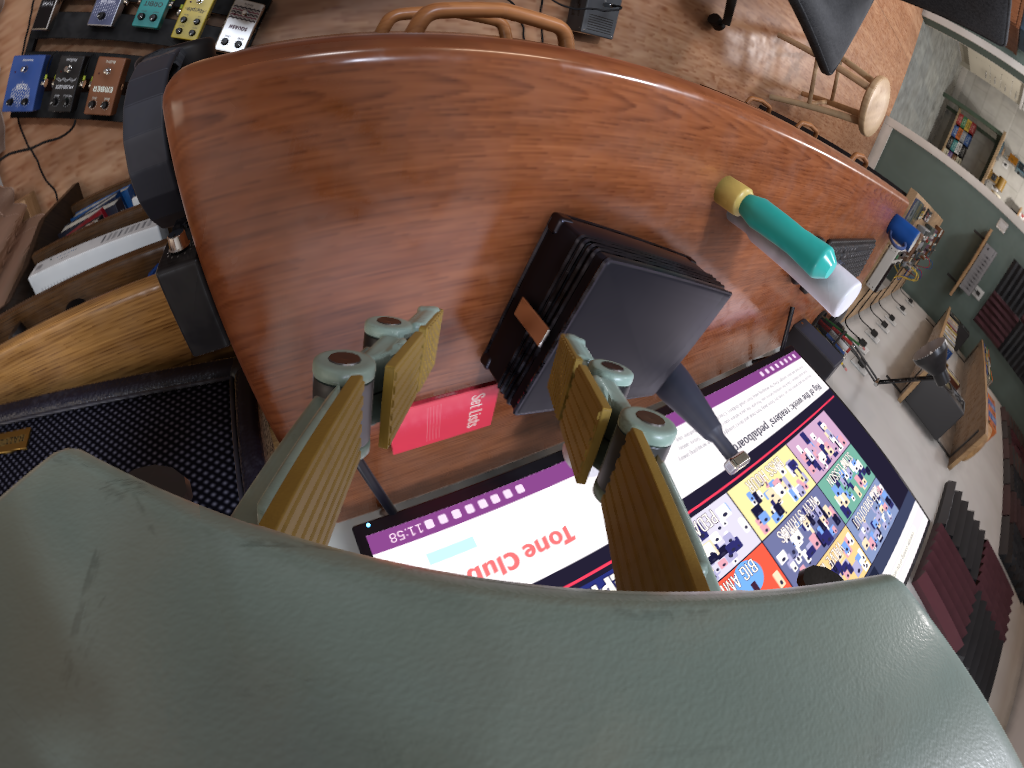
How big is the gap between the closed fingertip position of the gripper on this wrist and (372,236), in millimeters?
126

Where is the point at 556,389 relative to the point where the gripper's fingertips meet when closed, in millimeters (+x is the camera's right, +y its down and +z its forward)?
(30, 13, 5)

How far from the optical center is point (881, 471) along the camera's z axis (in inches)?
22.85

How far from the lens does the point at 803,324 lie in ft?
2.823

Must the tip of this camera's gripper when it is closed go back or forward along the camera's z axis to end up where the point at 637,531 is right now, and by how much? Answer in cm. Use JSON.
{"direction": "back", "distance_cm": 10.2}

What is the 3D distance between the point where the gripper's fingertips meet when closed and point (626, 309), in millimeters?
157

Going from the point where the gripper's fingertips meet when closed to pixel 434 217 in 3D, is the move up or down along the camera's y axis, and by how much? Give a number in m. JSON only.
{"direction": "up", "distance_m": 0.101}

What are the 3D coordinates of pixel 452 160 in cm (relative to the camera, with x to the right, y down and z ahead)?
(-3.7, -14.0, 22.9)

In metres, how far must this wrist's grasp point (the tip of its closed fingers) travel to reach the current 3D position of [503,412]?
0.290

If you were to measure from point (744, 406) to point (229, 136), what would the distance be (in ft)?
2.471

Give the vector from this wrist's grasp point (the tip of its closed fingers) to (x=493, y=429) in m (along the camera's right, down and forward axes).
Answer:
(-0.015, 0.066, 0.305)

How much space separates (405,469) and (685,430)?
1.331 ft

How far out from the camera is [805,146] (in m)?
0.367

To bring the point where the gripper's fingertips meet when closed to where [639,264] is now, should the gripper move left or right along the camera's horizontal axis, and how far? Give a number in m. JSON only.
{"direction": "right", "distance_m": 0.101}

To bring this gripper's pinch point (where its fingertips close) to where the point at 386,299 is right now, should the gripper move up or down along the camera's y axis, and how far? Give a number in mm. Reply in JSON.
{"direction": "up", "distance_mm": 52}

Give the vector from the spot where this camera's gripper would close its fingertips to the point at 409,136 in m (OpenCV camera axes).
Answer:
(-0.052, -0.134, 0.004)

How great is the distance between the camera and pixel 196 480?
0.969ft

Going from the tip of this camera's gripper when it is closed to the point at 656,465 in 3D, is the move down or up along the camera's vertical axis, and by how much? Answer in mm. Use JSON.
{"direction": "down", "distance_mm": 32}

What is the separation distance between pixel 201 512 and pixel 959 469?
6.742 ft

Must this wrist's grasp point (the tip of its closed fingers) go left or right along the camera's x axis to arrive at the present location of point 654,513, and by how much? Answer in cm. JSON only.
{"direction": "right", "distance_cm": 4.2}
